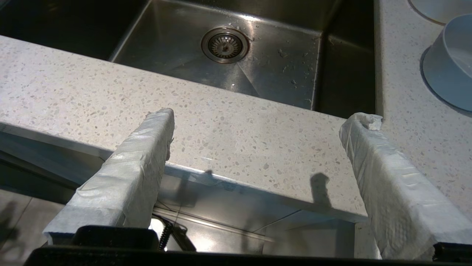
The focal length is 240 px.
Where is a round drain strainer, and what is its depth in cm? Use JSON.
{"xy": [225, 44], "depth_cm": 58.4}
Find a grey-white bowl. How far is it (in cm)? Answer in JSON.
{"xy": [440, 77], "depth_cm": 26.6}
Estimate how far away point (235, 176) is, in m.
0.22
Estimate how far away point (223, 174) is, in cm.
21.9
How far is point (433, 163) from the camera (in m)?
0.24
